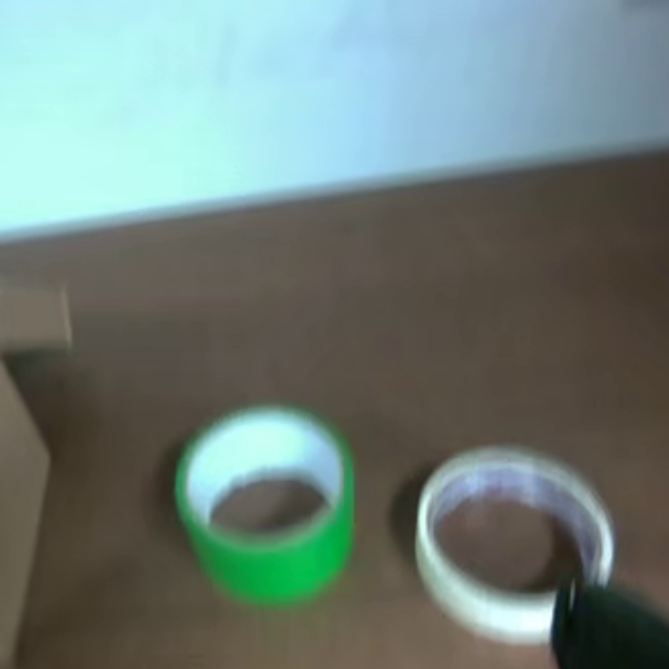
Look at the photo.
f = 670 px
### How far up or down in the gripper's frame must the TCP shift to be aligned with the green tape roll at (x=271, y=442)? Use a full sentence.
The gripper's vertical error to the green tape roll at (x=271, y=442), expressed in its own frame, is 12.7 cm down.

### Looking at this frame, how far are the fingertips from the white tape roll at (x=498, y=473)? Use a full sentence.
Right now, the white tape roll at (x=498, y=473) is 30.5 cm from the gripper tips.

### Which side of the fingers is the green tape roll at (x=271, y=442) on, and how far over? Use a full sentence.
With respect to the gripper tips, the lateral displacement of the green tape roll at (x=271, y=442) is 1.6 cm to the right.

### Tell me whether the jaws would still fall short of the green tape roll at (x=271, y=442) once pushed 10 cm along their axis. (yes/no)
Yes.

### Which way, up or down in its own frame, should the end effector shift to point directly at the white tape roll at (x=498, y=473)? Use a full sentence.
In gripper coordinates, pointing straight at the white tape roll at (x=498, y=473) requires the gripper to move down.

